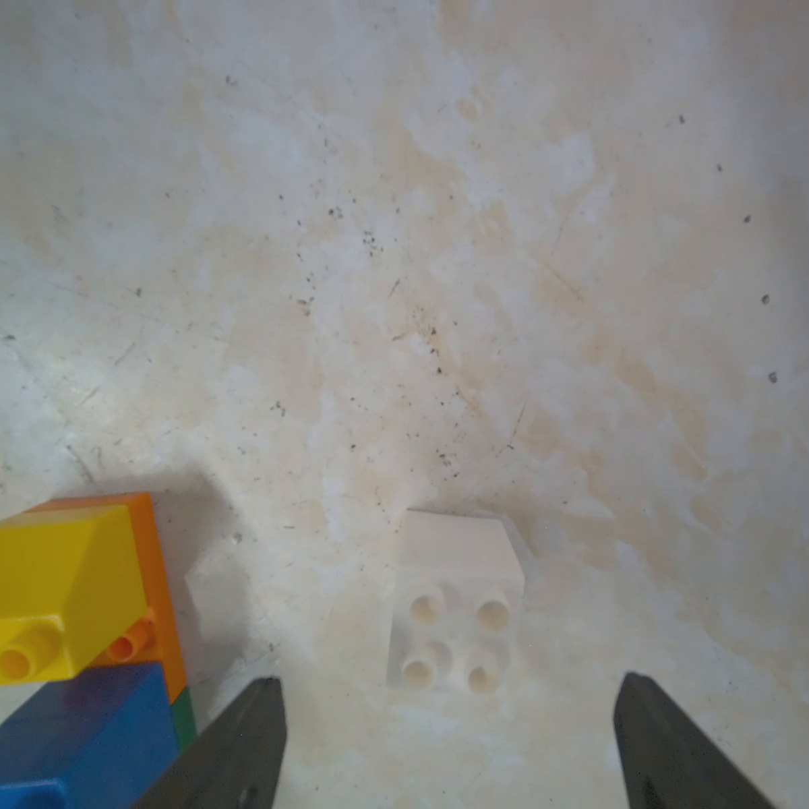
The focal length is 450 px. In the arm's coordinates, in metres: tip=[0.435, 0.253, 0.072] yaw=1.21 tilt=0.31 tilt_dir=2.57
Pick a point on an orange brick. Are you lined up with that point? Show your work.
Orange brick: pixel (150, 642)
Where the gripper would land: (452, 627)
Error right in the image ≈ -0.092 m
Error up in the image ≈ -0.021 m
Image right, in the arm's axes = (cos(yaw), sin(yaw)) = (cos(1.21), sin(1.21)) = (0.353, 0.936)
Image up, in the arm's axes = (-sin(yaw), cos(yaw)) = (-0.936, 0.353)
Move = error right × image right + error up × image up = -0.092 × (0.353, 0.936) + (-0.021) × (-0.936, 0.353) = (-0.013, -0.094) m
New position = tip + move = (0.435, 0.253) + (-0.013, -0.094) = (0.422, 0.159) m
Length of the move = √((-0.013)² + (-0.094)²) = 0.095 m
Lined up (within 0.02 m)? 0.095 ≥ 0.02, so no
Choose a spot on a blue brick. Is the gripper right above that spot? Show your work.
Blue brick: pixel (83, 748)
Where the gripper would land: (452, 627)
Error right in the image ≈ -0.096 m
Error up in the image ≈ -0.032 m
Image right, in the arm's axes = (cos(yaw), sin(yaw)) = (cos(1.21), sin(1.21)) = (0.353, 0.936)
Image up, in the arm's axes = (-sin(yaw), cos(yaw)) = (-0.936, 0.353)
Move = error right × image right + error up × image up = -0.096 × (0.353, 0.936) + (-0.032) × (-0.936, 0.353) = (-0.004, -0.101) m
New position = tip + move = (0.435, 0.253) + (-0.004, -0.101) = (0.431, 0.152) m
Length of the move = √((-0.004)² + (-0.101)²) = 0.101 m
Lined up (within 0.02 m)? 0.101 ≥ 0.02, so no
